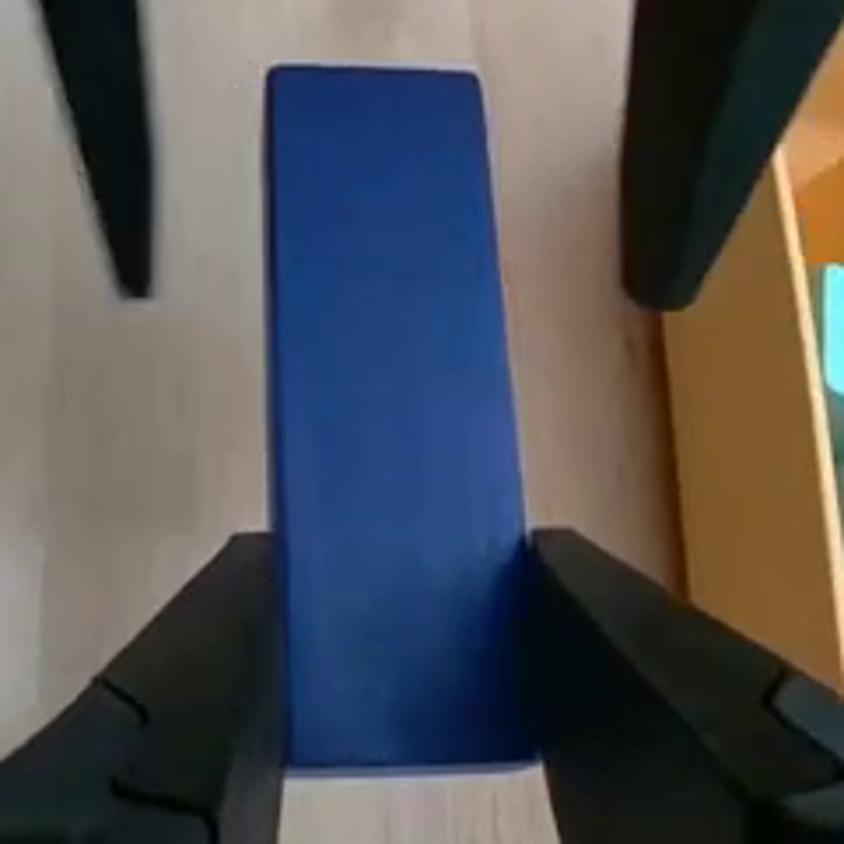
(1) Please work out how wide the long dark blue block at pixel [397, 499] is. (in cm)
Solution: 2.4 centimeters
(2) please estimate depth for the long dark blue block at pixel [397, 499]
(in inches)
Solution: 4.3 inches
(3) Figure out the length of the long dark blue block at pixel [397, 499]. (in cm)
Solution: 7.4 centimeters
